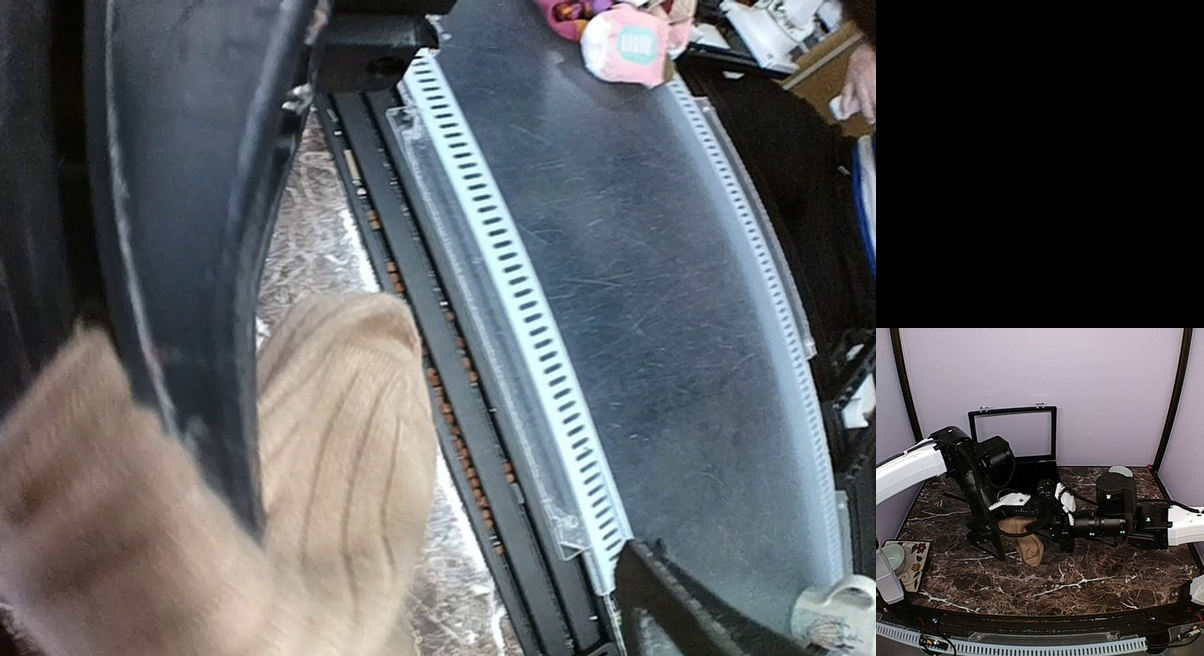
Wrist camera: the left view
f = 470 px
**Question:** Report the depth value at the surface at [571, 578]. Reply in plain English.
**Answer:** Along the camera's viewing axis, the surface at [571, 578] is 33.7 centimetres out.

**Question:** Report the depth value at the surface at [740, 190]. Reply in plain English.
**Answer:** Along the camera's viewing axis, the surface at [740, 190] is 50.3 centimetres out.

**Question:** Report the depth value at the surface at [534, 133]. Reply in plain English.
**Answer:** Along the camera's viewing axis, the surface at [534, 133] is 41.7 centimetres out.

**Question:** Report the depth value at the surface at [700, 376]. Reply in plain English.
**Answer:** Along the camera's viewing axis, the surface at [700, 376] is 41.2 centimetres out.

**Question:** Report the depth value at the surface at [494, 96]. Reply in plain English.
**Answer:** Along the camera's viewing axis, the surface at [494, 96] is 41.5 centimetres out.

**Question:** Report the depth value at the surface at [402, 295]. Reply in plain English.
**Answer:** Along the camera's viewing axis, the surface at [402, 295] is 35.2 centimetres out.

